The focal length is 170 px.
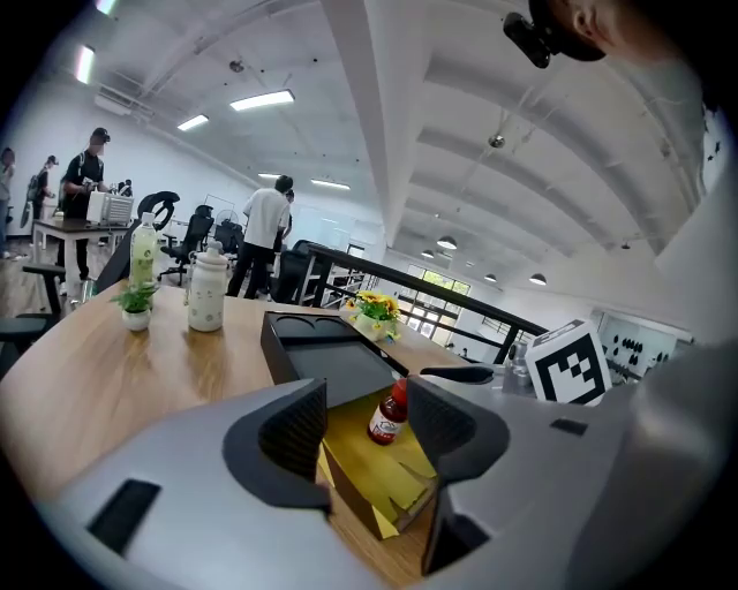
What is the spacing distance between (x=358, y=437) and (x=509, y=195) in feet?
16.08

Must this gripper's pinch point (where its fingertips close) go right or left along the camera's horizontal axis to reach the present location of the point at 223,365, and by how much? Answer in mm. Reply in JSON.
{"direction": "left", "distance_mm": 266}

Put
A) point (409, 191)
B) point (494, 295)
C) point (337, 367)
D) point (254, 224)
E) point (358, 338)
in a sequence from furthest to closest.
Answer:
1. point (494, 295)
2. point (409, 191)
3. point (254, 224)
4. point (358, 338)
5. point (337, 367)

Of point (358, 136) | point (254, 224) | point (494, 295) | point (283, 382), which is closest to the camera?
point (283, 382)

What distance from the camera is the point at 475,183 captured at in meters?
3.18

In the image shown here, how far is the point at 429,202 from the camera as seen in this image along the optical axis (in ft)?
15.01

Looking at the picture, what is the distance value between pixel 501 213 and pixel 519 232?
90.5 centimetres

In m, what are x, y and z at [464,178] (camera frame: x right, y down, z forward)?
(2.115, -2.620, 3.170)

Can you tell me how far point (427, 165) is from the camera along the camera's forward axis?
325.2cm

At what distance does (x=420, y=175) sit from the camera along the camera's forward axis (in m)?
3.70

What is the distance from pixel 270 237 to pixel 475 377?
219.8 cm

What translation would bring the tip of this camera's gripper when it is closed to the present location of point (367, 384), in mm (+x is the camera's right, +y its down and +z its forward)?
(-11, 90, 152)

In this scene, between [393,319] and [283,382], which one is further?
[393,319]

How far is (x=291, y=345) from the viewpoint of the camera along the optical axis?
0.950ft

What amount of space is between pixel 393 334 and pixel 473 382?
38.1cm

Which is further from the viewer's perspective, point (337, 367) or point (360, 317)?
point (360, 317)

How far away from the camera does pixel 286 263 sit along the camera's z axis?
1.42 m

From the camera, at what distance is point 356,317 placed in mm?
599

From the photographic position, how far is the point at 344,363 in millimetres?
299

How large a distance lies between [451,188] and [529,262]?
3.86 metres

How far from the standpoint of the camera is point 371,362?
334mm

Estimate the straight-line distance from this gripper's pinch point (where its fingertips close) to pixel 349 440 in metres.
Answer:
0.17

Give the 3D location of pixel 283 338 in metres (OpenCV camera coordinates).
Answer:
(-0.150, 0.075, 0.281)

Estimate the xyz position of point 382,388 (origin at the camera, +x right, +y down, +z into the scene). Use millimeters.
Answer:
(21, 153, 263)

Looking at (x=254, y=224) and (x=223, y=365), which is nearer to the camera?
(x=223, y=365)

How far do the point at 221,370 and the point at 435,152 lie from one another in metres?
4.21

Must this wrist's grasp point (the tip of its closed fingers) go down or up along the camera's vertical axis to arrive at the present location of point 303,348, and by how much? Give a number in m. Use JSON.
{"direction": "down", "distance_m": 0.043}
